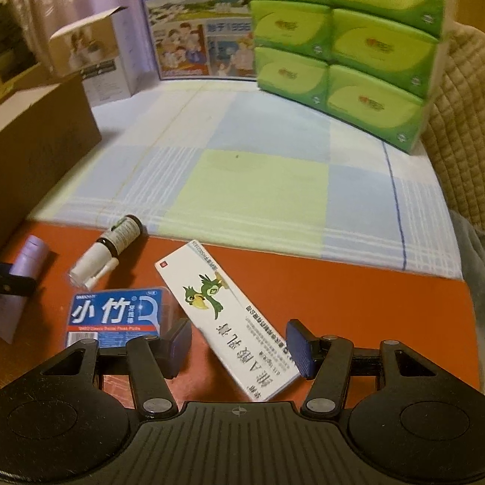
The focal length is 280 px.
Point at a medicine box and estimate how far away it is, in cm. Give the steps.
Pixel: (228, 321)
Edges: (204, 337), (251, 303)
Size in the image = sqrt((251 - 204)^2 + (337 - 303)^2) = 58 px
Physical size ≈ 3.8 cm
Depth = focal length * physical size / size in the image = 280 * 3.8 / 58 = 18.3 cm
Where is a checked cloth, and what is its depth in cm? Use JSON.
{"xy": [258, 187], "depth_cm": 27.5}
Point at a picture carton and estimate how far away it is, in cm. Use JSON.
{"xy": [199, 49], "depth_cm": 39.6}
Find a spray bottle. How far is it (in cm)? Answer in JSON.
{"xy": [109, 250], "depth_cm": 21.1}
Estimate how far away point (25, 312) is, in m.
0.213
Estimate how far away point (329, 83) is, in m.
0.303
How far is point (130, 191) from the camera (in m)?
0.287
